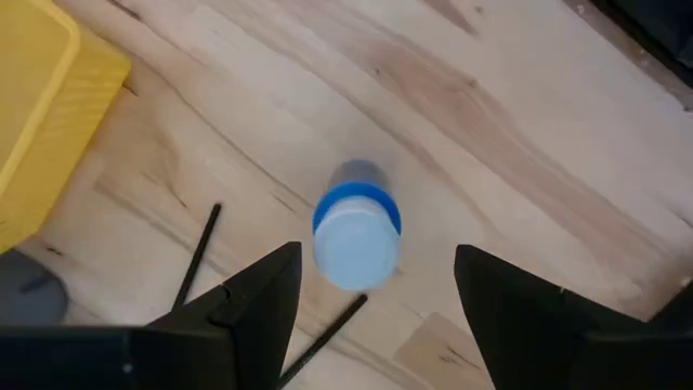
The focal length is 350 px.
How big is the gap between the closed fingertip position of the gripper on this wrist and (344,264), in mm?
15

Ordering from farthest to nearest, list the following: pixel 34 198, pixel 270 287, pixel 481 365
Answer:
pixel 481 365
pixel 34 198
pixel 270 287

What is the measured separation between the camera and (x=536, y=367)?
0.221 ft

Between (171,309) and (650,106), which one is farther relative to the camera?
(171,309)

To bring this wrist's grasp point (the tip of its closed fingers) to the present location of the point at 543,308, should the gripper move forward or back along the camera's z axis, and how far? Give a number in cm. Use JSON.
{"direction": "back", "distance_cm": 4.4}

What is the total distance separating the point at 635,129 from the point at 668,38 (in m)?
0.045

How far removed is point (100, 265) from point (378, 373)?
19.5 centimetres

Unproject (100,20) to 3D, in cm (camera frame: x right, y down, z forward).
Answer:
(-13.7, -9.9, 19.4)

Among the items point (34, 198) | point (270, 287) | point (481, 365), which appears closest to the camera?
point (270, 287)

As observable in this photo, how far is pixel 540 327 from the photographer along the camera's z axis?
0.066 meters

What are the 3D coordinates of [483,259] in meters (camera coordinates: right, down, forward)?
(0.035, 0.016, 0.090)

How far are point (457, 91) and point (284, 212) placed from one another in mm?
121

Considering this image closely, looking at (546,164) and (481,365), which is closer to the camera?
(546,164)

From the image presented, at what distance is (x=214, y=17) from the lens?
191 mm

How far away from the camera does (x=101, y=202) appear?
0.217 m

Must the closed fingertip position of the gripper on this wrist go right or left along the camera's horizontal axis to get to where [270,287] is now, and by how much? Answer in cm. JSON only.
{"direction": "left", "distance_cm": 2.7}

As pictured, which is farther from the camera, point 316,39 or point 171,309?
point 171,309

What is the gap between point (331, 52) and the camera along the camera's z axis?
192 mm

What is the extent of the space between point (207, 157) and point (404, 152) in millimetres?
116

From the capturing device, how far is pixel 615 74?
0.185 m

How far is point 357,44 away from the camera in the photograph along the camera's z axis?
19.0cm

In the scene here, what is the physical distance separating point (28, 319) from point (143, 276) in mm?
85

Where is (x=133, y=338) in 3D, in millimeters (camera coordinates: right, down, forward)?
(-22, 14, 36)

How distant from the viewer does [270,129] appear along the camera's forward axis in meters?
0.203

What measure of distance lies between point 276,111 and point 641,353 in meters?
0.187

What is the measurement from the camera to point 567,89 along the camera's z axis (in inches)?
7.42

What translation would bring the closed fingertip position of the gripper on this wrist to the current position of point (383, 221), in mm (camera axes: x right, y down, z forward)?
(2, -10, 7)
